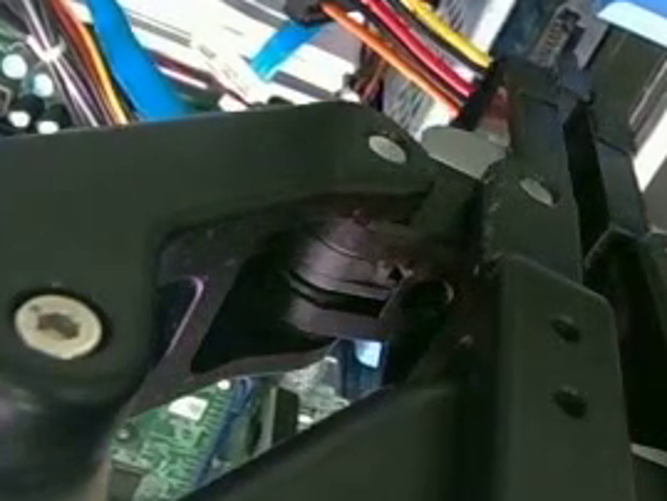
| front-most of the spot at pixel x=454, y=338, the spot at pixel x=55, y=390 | the spot at pixel x=55, y=390 |
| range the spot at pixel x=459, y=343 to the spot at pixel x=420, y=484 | 0.7 inches |
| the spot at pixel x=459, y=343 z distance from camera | 3.7 inches |
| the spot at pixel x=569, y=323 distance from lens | 3.6 inches |
